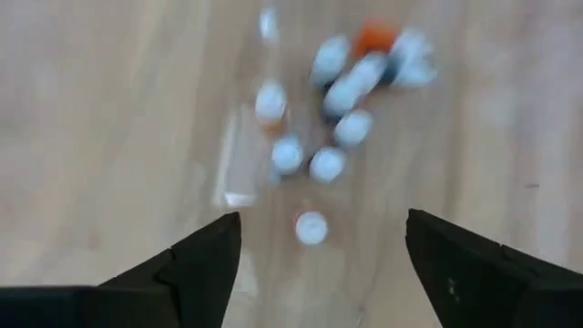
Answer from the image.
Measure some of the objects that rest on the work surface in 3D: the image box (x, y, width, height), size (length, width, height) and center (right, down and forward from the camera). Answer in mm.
small white plastic piece: [255, 81, 32, 43], [34, 17, 38], [-13, -40, 182] mm
small white plastic piece: [310, 35, 41, 52], [46, 18, 41], [27, -71, 186] mm
small white plastic piece: [323, 77, 40, 41], [19, 17, 41], [29, -38, 184] mm
small white plastic piece: [392, 29, 45, 58], [36, 31, 18], [83, -71, 202] mm
small white-capped vial: [392, 28, 42, 29], [36, 25, 18], [84, -81, 203] mm

